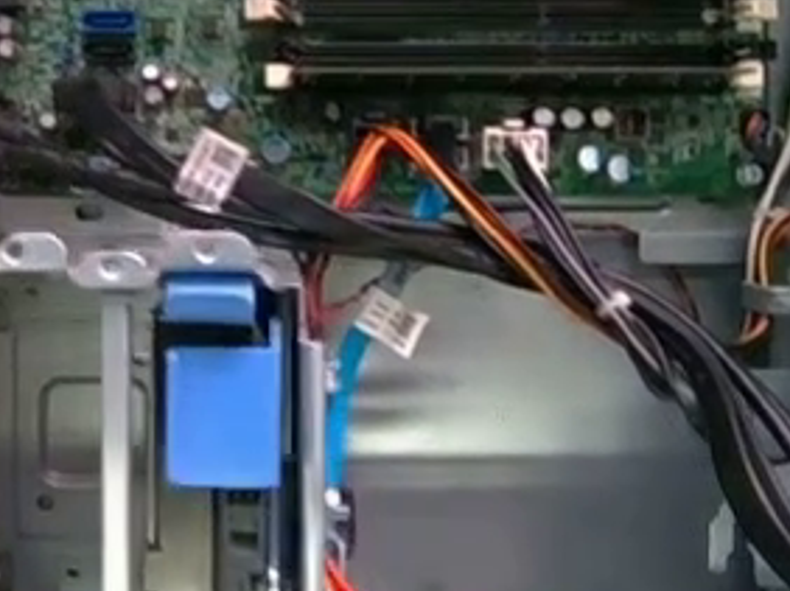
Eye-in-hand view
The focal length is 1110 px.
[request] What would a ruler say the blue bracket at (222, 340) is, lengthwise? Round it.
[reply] 4 centimeters
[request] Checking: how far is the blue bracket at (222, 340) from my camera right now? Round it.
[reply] 21 centimeters
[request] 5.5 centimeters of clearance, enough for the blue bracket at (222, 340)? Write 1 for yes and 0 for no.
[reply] 1
